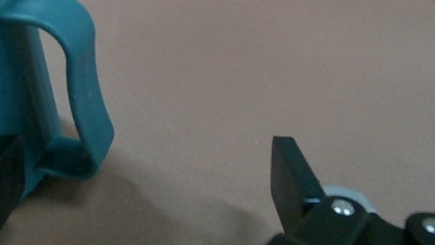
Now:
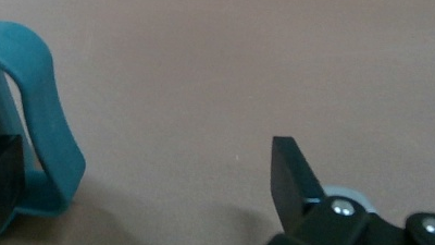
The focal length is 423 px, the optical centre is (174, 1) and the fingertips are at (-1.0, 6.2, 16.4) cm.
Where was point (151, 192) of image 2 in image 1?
[173, 165]
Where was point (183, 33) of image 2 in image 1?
[206, 20]
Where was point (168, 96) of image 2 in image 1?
[189, 79]
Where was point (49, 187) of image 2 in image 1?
[80, 153]
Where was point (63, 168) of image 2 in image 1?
[95, 135]
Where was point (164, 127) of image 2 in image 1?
[185, 107]
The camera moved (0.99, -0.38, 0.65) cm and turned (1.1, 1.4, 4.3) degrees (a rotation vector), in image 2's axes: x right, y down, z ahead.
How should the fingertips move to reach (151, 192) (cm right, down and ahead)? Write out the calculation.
In image 1: (173, 165)
Lens distortion: small
Without the rotation = (173, 165) rotated by (-1.1, -1.4, -4.3) degrees = (175, 174)
Parallax in x = 175 - 151 = 24 px
Pixels from centre = 175 - 174 = 1 px
Depth = (focal length * move right - pixels from centre * move ahead) / parallax = (423 * 0.99 - 1 * 0.65) / 24 = (418.77 - 0.65) / 24 = 418.12 / 24 = 17.4 cm
Right of the camera = (x - centre x) * depth / focal length = (151 - 174) * 17.4 / 423 = -0.9 cm
Down from the camera = (y - centre y) * depth / focal length = (192 - 1) * 17.4 / 423 = 7.9 cm
Offset = (right, down, depth) - fingertips = (-0.9, 7.9, 17.4) - (-1.0, 6.2, 16.4) = (0.1, 1.7, 1.0) cm
Between the fingers? maybe
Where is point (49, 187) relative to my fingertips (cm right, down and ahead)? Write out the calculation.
In image 1: (80, 153)
Lens distortion: small
Without the rotation = (80, 153) rotated by (-1.1, -1.4, -4.3) degrees = (81, 170)
Parallax in x = 81 - 49 = 32 px
Pixels from centre = 81 - 174 = -93 px
Depth = (focal length * move right - pixels from centre * move ahead) / parallax = (423 * 0.99 - (-93) * 0.65) / 32 = (418.77 - (-60.45)) / 32 = 479.22 / 32 = 15.0 cm
Right of the camera = (x - centre x) * depth / focal length = (49 - 174) * 15.0 / 423 = -4.4 cm
Down from the camera = (y - centre y) * depth / focal length = (187 - 1) * 15.0 / 423 = 6.6 cm
Offset = (right, down, depth) - fingertips = (-4.4, 6.6, 15.0) - (-1.0, 6.2, 16.4) = (-3.4, 0.4, -1.4) cm
Between the fingers? maybe
